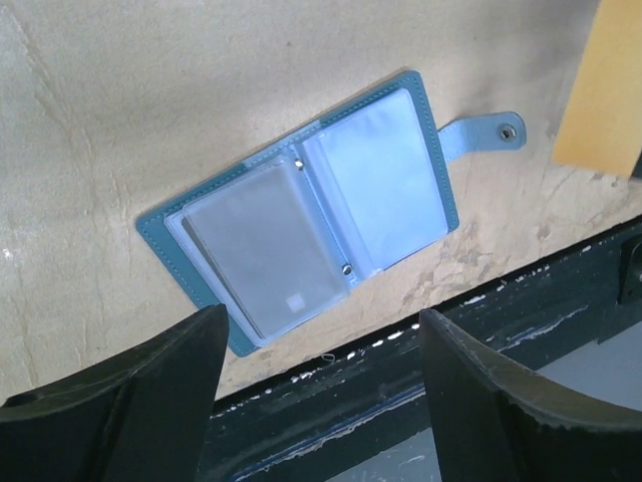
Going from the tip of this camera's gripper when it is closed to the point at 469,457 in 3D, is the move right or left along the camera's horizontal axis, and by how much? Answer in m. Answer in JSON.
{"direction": "right", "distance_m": 0.031}

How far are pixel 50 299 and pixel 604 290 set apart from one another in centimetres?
41.5

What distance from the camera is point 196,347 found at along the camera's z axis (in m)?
0.116

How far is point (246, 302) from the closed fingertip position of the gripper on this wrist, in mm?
92

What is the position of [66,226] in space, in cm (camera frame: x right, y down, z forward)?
(-11.1, -0.6, 19.4)

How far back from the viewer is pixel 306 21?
0.194 m

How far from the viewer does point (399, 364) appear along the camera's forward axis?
31.1cm

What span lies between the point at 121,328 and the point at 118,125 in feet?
0.335

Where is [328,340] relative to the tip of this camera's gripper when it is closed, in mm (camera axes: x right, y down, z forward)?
(5, 39, 133)

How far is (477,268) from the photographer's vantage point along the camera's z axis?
306 mm

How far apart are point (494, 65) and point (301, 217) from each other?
0.460ft

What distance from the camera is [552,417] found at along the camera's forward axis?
2.34 inches

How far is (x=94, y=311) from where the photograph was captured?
21.4cm

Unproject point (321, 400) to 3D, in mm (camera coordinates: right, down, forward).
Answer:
(1, 109, 295)

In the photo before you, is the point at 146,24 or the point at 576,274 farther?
the point at 576,274

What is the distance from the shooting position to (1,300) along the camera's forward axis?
0.644 ft

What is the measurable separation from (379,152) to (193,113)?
0.092 m

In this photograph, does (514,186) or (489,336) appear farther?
(489,336)

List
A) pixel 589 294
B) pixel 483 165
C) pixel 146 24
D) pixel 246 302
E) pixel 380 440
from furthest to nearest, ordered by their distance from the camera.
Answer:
pixel 589 294 → pixel 380 440 → pixel 483 165 → pixel 246 302 → pixel 146 24

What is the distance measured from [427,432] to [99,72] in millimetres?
340

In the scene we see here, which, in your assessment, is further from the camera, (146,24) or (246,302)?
(246,302)

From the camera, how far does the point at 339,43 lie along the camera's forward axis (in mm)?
203

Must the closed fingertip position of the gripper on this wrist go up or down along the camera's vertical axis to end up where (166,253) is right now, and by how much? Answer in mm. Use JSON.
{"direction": "up", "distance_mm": 19}

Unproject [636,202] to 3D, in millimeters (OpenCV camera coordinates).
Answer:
(267, -33, 347)

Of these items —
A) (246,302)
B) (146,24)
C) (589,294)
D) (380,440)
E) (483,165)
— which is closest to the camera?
(146,24)

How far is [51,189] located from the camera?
18.5 cm

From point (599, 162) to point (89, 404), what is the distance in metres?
0.216
